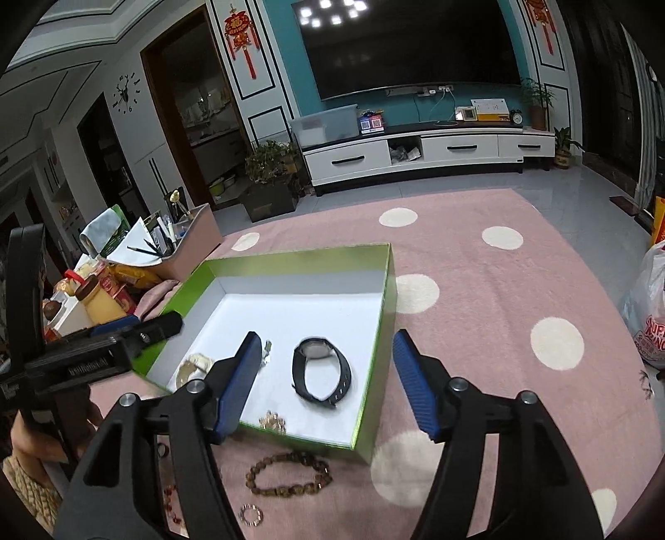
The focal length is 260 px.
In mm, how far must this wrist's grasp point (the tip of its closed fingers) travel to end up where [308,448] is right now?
98

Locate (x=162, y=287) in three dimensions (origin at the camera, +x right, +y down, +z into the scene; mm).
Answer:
(-348, 36, 453)

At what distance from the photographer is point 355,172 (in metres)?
1.727

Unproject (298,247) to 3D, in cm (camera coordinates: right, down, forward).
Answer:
(-5.7, -4.0, 46.6)

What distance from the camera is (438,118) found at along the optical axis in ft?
5.324

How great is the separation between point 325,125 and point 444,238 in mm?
1555

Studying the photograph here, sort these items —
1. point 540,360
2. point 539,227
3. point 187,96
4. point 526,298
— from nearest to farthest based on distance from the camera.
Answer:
point 540,360 → point 526,298 → point 539,227 → point 187,96

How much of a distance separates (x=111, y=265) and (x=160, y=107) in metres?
2.470

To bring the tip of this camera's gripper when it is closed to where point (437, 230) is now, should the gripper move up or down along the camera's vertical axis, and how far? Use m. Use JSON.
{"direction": "up", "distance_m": 0.100}

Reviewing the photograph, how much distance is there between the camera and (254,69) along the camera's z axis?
1.532 meters

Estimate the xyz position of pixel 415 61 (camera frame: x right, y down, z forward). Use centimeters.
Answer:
(62.9, -152.9, 133.4)

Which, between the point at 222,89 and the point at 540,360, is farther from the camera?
the point at 222,89

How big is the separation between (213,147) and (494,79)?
129.13 inches

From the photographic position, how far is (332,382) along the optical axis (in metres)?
0.231

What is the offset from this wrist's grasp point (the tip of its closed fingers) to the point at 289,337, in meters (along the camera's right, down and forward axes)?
(-0.048, 0.043, 0.163)

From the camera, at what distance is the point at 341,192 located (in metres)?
1.867

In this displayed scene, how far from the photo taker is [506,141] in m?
1.352

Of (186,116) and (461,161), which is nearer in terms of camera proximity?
(461,161)

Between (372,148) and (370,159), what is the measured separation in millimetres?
81

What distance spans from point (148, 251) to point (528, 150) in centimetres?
226.3

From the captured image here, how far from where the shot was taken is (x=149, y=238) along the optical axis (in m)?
0.490

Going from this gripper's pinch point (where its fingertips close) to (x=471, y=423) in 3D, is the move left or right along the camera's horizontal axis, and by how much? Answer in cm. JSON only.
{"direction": "right", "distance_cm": 3.9}

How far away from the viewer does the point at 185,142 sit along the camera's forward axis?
2201 mm

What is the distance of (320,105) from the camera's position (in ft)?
5.650

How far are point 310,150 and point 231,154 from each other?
2274 millimetres

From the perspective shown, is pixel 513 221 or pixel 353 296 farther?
pixel 513 221

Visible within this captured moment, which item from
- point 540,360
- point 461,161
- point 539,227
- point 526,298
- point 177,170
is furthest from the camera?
point 177,170
